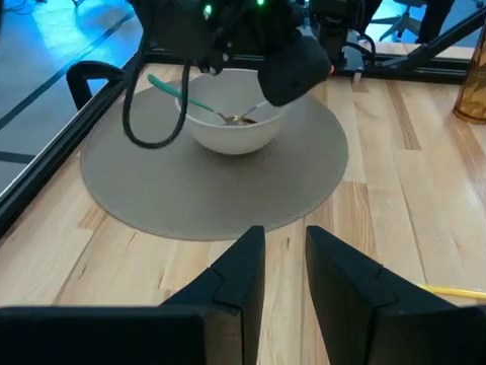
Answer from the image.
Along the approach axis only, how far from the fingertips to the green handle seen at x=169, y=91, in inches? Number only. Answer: 13.8
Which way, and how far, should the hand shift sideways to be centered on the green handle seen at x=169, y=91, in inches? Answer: left by 5.0
